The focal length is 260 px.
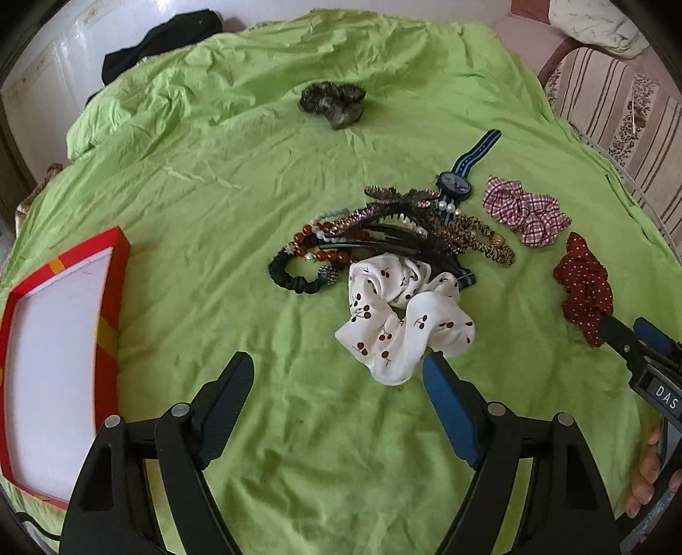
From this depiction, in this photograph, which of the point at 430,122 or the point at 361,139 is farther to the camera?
the point at 430,122

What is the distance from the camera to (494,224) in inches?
8.69

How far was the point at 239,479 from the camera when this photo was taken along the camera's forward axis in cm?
10.8

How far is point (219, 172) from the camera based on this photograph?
0.27 meters

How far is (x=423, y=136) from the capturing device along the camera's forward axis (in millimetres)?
310

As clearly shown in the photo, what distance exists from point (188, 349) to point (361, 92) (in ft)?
1.25

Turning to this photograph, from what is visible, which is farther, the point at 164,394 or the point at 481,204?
the point at 481,204

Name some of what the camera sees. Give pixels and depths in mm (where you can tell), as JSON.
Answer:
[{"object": "blue-strapped watch", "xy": [456, 185], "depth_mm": 250}, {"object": "plaid scrunchie", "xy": [524, 209], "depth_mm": 192}, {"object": "white cherry-print scrunchie", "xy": [400, 320]}, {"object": "dark green scrunchie", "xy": [333, 102], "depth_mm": 293}, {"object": "red-rimmed white box", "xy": [56, 341]}, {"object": "green sheet", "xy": [212, 179], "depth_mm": 260}]

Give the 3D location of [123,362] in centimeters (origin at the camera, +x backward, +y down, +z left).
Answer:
(-14.6, 6.0, 16.8)

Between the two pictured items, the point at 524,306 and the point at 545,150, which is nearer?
the point at 524,306

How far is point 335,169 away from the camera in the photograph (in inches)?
10.23

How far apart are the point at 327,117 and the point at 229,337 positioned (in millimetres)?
304

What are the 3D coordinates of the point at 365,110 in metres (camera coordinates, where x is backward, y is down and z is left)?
(-0.343, -0.273, -0.041)

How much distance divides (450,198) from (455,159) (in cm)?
8.7

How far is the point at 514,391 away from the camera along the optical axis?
0.433ft

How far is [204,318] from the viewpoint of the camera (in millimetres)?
169

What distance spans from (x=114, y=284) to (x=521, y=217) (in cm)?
37.2

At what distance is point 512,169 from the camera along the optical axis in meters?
0.27
